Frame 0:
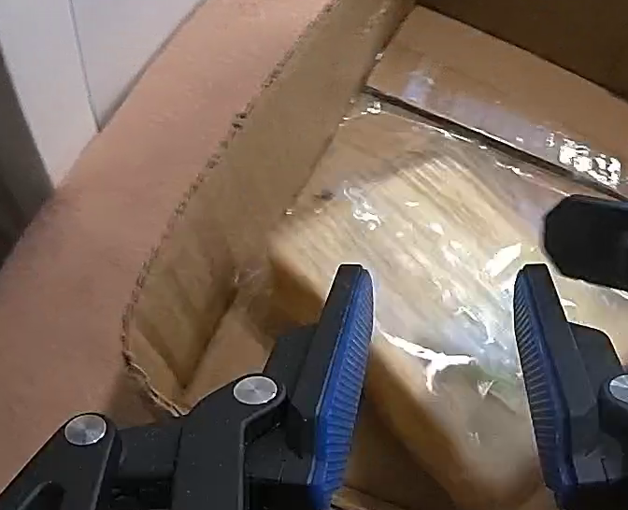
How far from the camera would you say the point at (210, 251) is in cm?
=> 17cm
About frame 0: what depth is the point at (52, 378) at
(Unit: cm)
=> 19cm
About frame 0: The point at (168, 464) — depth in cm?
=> 8cm
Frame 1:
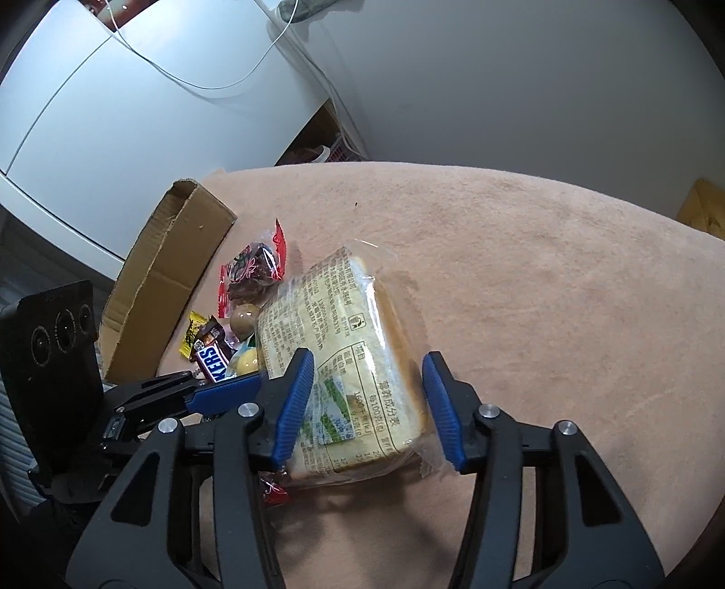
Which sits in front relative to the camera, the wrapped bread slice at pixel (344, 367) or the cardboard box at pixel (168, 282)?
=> the wrapped bread slice
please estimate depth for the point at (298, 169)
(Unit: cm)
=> 27cm
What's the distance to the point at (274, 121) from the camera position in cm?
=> 55cm
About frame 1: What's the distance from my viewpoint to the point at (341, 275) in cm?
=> 13cm
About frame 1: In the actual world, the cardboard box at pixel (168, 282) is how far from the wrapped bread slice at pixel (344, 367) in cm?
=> 24cm
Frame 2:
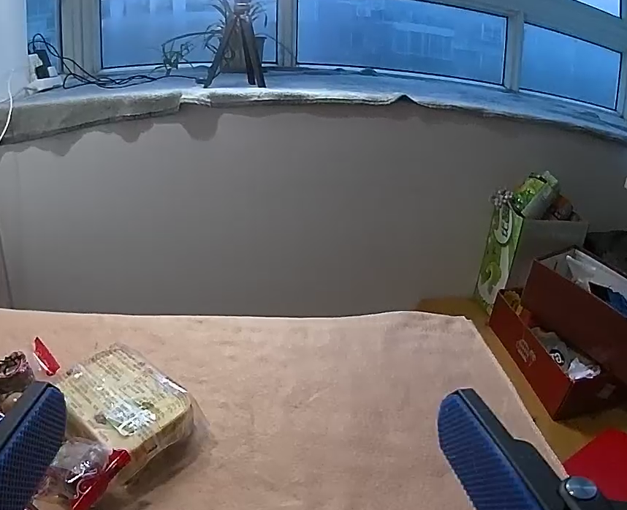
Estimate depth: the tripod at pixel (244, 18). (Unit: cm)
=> 78cm
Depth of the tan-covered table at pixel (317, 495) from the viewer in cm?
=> 29cm
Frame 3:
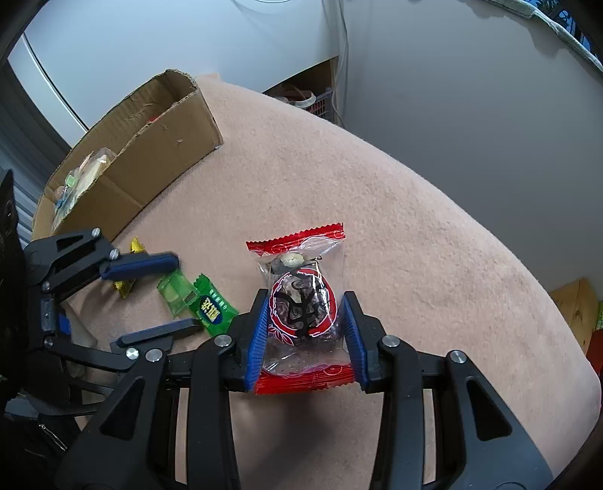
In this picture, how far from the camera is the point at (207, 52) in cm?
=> 30cm
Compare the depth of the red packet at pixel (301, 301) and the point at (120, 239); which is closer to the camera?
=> the red packet at pixel (301, 301)
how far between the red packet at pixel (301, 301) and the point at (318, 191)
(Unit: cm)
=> 8cm
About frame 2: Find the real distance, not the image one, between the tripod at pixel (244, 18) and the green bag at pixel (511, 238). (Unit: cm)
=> 69cm
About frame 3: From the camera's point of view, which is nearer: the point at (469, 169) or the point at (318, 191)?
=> the point at (318, 191)
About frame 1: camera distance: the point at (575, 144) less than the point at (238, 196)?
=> no
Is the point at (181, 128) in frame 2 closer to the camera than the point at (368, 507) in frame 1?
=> no
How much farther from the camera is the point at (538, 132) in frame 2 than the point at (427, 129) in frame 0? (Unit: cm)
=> 62cm
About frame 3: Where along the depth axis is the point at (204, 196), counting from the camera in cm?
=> 17cm
